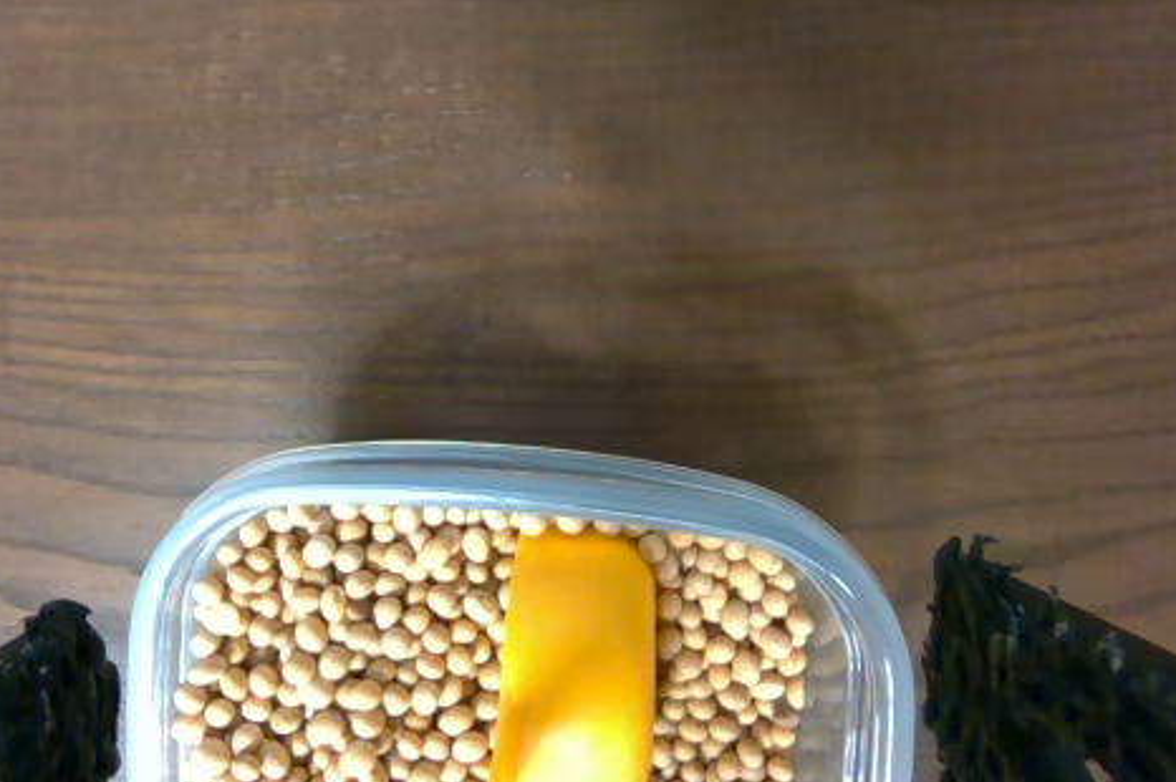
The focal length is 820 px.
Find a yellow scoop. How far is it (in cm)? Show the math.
Position in the image: (569, 768)
Edges: (502, 673), (652, 691)
Apparent size = √((652 − 502)² + (691 − 673)²) = 151 px
Real size ≈ 3.2 cm
Distance = focal length × real size ÷ apparent size = 820 × 3.2 ÷ 151 = 17.4 cm
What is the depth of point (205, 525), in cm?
16.7
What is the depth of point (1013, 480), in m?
0.218
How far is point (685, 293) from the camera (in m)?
0.224
